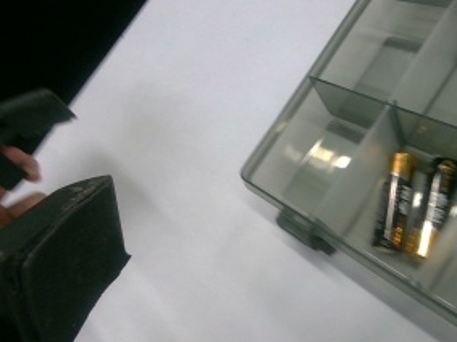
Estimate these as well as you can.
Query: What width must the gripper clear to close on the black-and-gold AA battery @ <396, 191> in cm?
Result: about 1.3 cm
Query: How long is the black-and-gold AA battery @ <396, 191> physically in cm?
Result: about 4.7 cm
